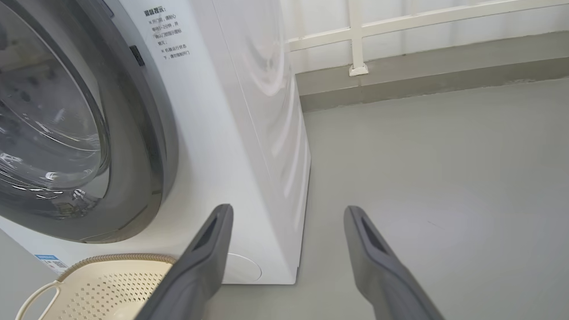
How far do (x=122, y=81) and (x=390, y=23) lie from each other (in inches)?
36.08

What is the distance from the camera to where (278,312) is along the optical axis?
0.483 metres

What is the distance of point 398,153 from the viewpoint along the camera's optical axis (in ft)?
2.459

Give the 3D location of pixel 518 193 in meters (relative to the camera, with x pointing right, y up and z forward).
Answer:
(0.470, -0.067, 0.559)

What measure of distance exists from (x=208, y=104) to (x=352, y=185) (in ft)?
1.577

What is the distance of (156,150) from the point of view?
11.66 inches

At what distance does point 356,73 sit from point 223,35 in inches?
31.05

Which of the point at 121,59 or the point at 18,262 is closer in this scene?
the point at 121,59

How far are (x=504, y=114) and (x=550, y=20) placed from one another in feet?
1.534

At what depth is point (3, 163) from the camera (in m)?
0.411

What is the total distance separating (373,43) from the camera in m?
1.031

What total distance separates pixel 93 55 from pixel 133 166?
12.2 centimetres

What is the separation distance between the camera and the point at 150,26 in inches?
10.12

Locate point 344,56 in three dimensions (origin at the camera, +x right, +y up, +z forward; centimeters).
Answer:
(21.7, 37.8, 103.5)

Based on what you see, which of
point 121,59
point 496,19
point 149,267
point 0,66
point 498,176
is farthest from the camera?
point 496,19

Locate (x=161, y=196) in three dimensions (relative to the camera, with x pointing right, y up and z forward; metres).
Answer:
(-0.149, -0.044, 0.336)

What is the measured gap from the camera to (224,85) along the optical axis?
0.956 ft

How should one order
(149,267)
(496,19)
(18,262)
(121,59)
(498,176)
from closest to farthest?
(121,59) → (149,267) → (498,176) → (18,262) → (496,19)

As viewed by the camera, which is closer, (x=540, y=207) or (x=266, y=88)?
(x=266, y=88)

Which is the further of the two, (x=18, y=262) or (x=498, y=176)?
(x=18, y=262)

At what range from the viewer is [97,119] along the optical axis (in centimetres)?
29.0

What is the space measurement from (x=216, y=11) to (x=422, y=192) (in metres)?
0.550

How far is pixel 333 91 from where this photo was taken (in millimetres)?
963
